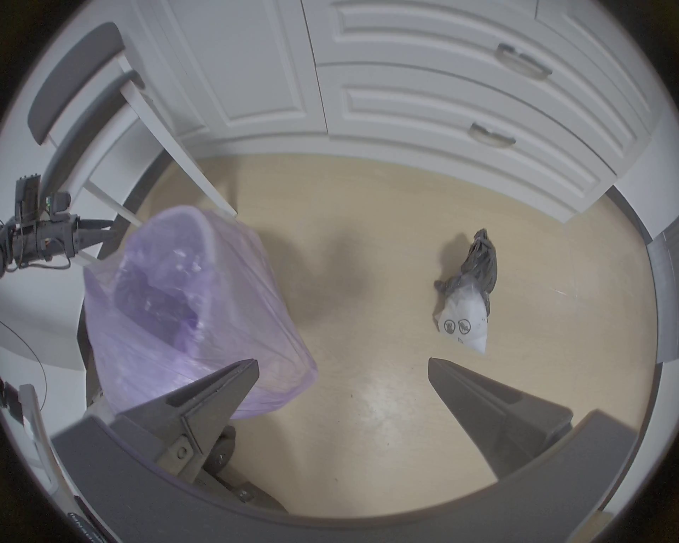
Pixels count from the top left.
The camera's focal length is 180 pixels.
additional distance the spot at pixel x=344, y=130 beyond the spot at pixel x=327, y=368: 9.1 centimetres
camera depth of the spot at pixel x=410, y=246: 37.9 centimetres
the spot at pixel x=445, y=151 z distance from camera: 36.3 centimetres
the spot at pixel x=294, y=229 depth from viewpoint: 42.9 centimetres
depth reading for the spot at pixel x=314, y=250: 40.3 centimetres
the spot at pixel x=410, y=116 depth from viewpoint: 31.6 centimetres
